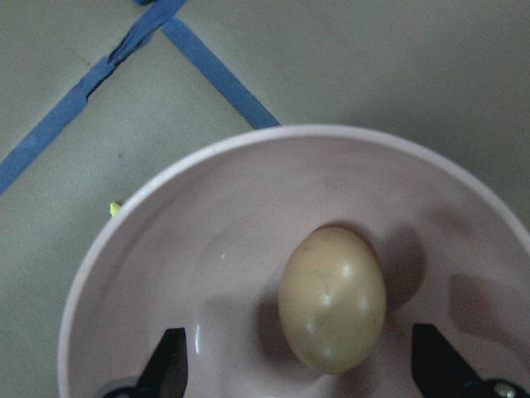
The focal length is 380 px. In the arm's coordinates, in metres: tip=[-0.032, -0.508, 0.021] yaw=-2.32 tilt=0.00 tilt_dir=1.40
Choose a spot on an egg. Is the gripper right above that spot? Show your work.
Egg: pixel (331, 300)
Spot straight below the gripper: (296, 338)
Gap right in the picture ≈ 0.011 m
Gap up in the picture ≈ 0.023 m
Picture right, in the arm's axes = (cos(yaw), sin(yaw)) = (cos(-2.32), sin(-2.32)) = (-0.681, -0.732)
Picture up, in the arm's axes = (-sin(yaw), cos(yaw)) = (0.732, -0.681)
Move = gap right × picture right + gap up × picture up = 0.011 × (-0.681, -0.732) + 0.023 × (0.732, -0.681) = (0.009, -0.024) m
Target = tip + move = (-0.032, -0.508) + (0.009, -0.024) = (-0.023, -0.532) m
Distance to move = √(0.009² + (-0.024)²) = 0.026 m
Lined up (within 0.02 m)? 0.026 ≥ 0.02, so no
